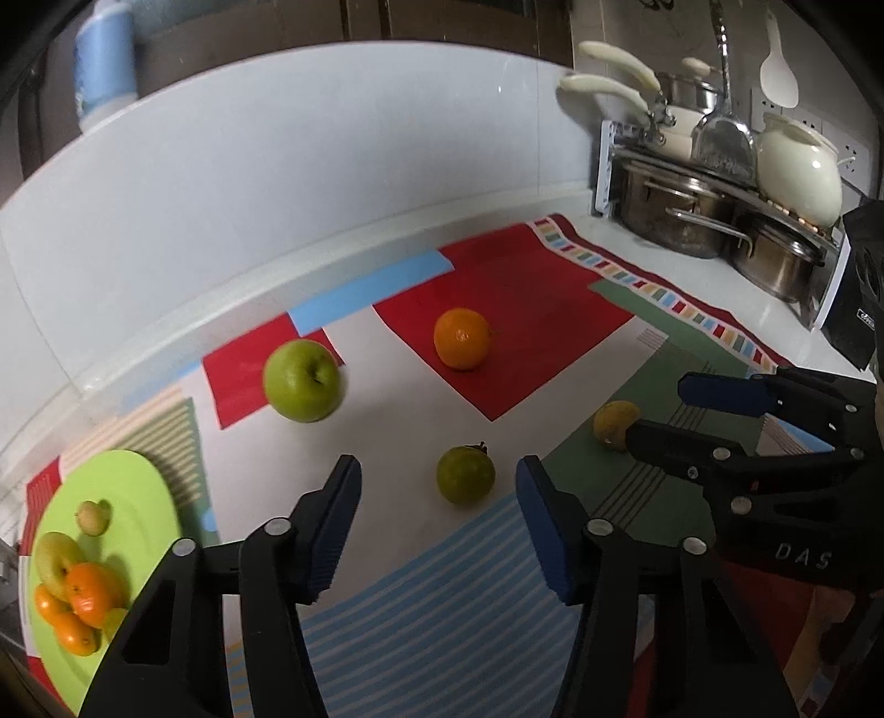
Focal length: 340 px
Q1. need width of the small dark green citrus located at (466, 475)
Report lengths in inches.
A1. ~1 inch

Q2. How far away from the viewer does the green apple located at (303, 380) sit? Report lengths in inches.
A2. ~7 inches

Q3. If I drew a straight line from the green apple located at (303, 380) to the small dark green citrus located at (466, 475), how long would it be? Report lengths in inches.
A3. ~4 inches

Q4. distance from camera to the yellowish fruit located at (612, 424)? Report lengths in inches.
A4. ~6 inches

